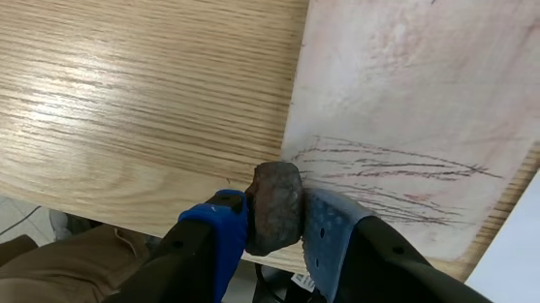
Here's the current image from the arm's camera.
[INFO] real length of the dark grey-brown mineral @ (277, 202) (inches): 1.3
[INFO] width (the dark grey-brown mineral @ (277, 202)) (inches): 0.8
[INFO] the pale streak plate @ (404, 77) camera depth (inches): 3.8
[INFO] spatial distance the dark grey-brown mineral @ (277, 202) to the pale streak plate @ (404, 77) (inches): 2.3
[INFO] distance from camera to the dark grey-brown mineral @ (277, 202) (inches): 5.5
